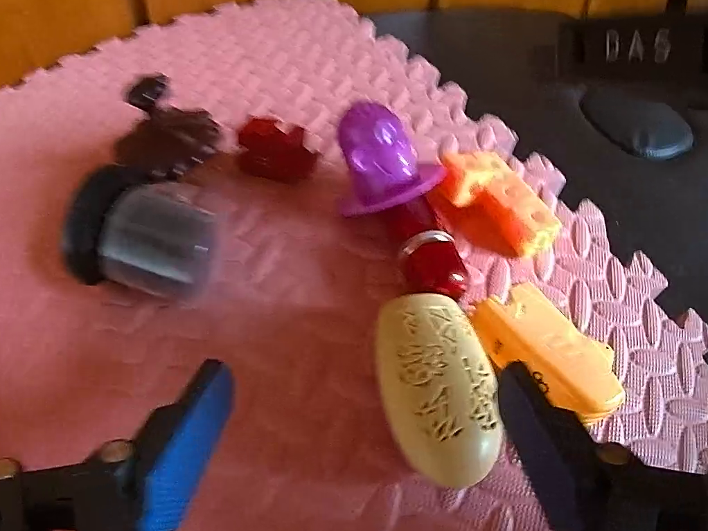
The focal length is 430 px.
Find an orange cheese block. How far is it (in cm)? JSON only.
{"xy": [495, 199], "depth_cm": 20.8}
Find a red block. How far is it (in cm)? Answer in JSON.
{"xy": [272, 148], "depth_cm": 21.8}
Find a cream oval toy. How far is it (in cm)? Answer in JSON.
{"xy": [436, 376], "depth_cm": 13.8}
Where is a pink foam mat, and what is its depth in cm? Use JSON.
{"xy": [296, 528], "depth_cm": 12.9}
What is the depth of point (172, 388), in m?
0.160
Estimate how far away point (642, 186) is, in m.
0.295
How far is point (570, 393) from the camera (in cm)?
13.8
